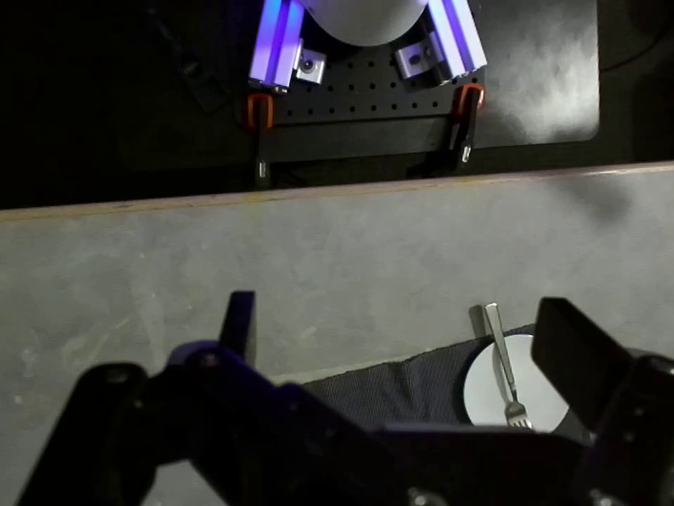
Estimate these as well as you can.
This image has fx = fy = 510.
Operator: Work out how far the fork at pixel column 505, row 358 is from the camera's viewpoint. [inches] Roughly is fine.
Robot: 26 inches.
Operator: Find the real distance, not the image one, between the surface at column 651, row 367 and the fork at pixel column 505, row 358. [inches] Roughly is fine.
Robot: 22 inches.
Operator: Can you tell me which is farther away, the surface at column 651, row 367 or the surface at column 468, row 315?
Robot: The surface at column 468, row 315.
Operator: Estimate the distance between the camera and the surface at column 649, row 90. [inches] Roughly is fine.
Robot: 64 inches.
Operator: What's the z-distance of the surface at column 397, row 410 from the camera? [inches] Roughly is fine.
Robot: 26 inches.
